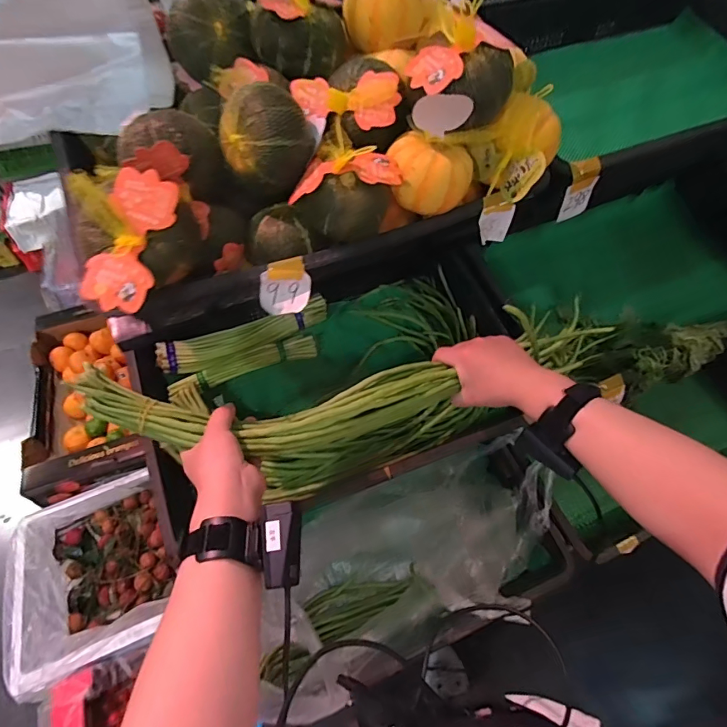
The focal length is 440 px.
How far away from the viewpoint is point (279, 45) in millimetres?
564

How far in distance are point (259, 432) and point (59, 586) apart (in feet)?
2.690

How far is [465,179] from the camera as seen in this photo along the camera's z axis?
517mm

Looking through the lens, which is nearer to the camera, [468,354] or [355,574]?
[468,354]

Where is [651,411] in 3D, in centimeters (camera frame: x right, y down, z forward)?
(79.1, 13.2, 122.5)

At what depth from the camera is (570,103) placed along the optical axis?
89.9cm

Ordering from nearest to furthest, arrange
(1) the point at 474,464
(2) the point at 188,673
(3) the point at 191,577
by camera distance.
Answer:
(2) the point at 188,673, (3) the point at 191,577, (1) the point at 474,464

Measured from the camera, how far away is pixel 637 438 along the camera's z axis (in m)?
0.414

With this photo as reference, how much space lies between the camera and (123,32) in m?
0.525

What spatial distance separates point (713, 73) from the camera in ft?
2.864

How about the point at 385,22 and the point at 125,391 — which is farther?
the point at 385,22

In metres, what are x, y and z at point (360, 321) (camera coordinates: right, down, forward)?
(-0.006, -0.081, 0.853)

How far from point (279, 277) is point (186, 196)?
14.2 centimetres

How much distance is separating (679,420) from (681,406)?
4.1cm

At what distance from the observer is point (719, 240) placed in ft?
3.243

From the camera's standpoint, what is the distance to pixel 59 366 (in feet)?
4.170

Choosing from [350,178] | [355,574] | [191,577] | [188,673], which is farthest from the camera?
[355,574]

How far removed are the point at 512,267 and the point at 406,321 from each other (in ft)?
1.061

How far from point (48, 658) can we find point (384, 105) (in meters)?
1.119

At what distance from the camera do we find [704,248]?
1.010 meters

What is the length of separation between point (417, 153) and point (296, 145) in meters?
0.135

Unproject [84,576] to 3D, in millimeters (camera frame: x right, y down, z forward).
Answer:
(-617, 471, 970)

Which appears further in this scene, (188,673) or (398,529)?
(398,529)
